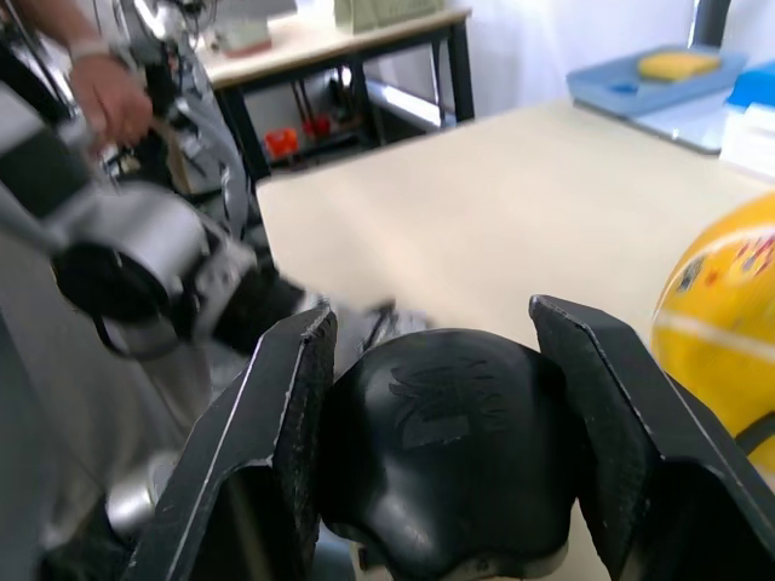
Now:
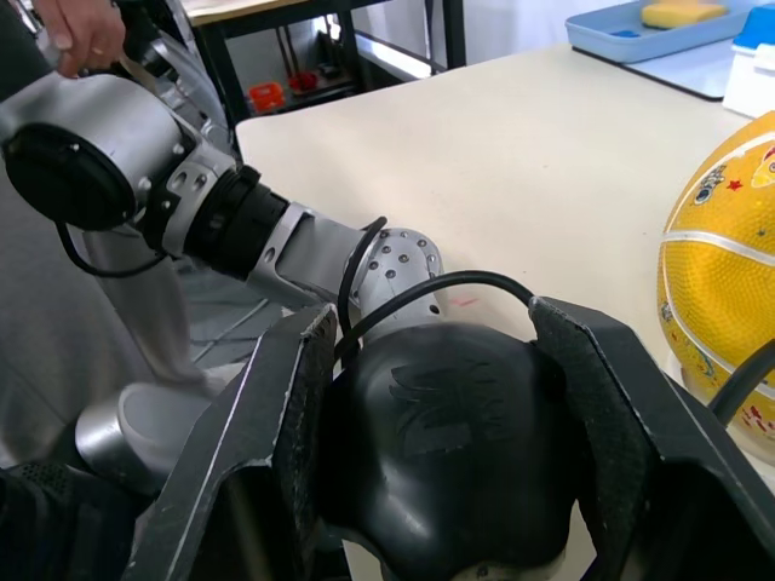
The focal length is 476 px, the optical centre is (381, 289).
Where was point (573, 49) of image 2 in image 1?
[576, 101]
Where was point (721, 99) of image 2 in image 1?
[718, 153]
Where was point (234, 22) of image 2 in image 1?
[252, 82]
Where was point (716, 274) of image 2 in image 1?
[700, 359]
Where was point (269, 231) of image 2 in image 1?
hidden
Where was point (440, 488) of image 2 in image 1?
on the gripper
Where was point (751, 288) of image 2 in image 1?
[730, 375]
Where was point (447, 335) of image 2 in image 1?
on the gripper
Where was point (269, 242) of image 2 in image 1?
hidden
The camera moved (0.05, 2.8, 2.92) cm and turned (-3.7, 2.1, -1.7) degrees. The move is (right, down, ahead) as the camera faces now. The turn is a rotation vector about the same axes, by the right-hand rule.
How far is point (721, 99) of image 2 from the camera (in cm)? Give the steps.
In image 1: (718, 153)
Lens distortion: too large to triangulate
Estimated depth ≈ 51.6 cm
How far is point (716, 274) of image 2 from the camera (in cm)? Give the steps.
In image 1: (700, 359)
Lens distortion: too large to triangulate
Estimated depth ≈ 18.5 cm
